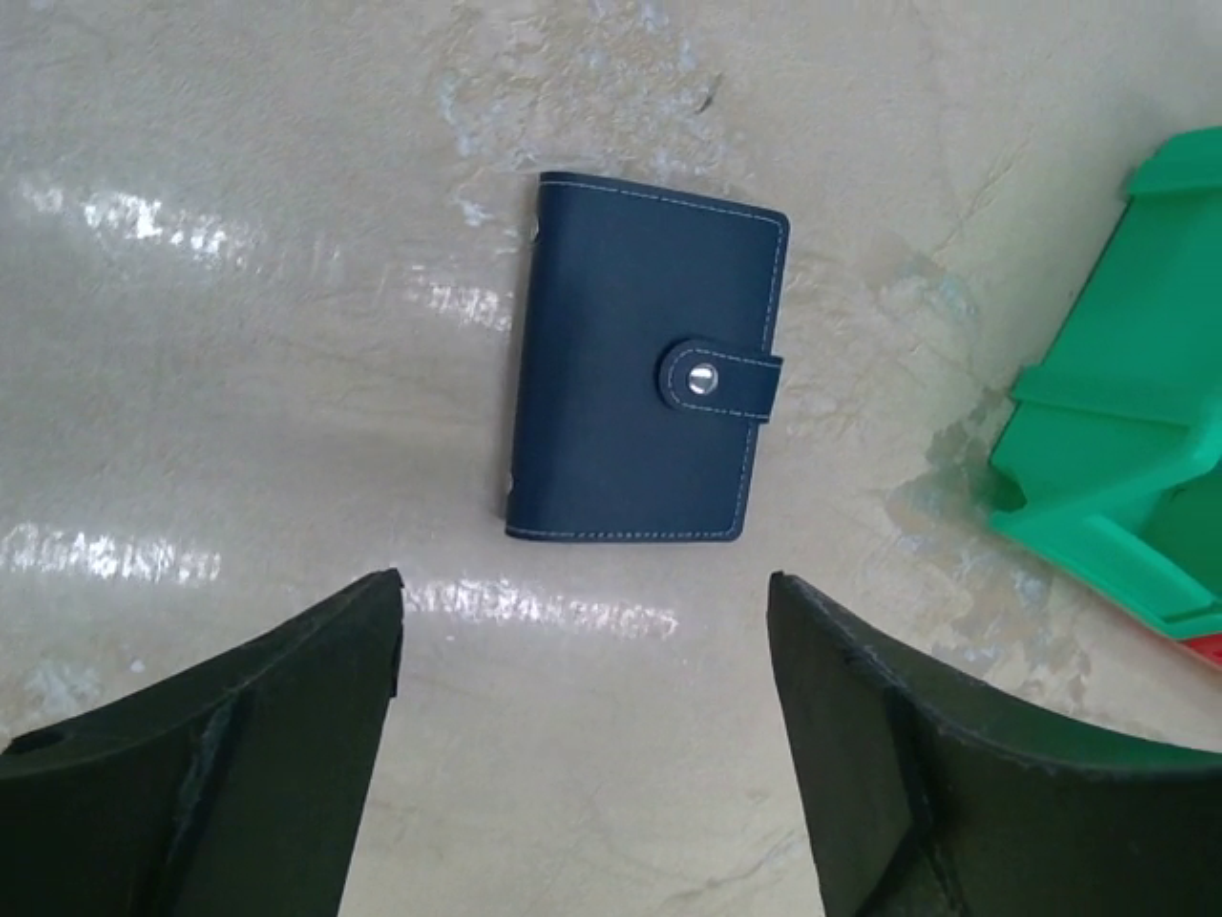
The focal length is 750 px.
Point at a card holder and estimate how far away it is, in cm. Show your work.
Pixel: (652, 371)
Endpoints: (633, 540), (667, 192)
Size in the image = sqrt((667 - 633)**2 + (540 - 192)**2) = 350 px
Actual size ~ 10.1 cm
Distance = focal length * actual size / size in the image = 750 * 10.1 / 350 = 21.6 cm
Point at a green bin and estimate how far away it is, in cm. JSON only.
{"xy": [1110, 449], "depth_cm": 24.1}
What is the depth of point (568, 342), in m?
0.21
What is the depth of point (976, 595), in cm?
30.6
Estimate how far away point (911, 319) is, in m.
0.27
